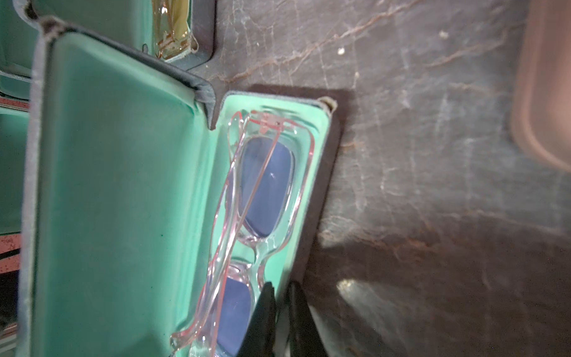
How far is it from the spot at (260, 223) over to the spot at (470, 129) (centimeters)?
9.7 centimeters
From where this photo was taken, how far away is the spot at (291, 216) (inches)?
4.1 inches
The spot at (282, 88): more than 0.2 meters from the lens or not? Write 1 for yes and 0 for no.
0
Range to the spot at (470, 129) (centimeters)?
7.4 centimeters
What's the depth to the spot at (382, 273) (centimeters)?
8.8 centimeters
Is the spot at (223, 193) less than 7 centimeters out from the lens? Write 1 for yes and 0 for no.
0
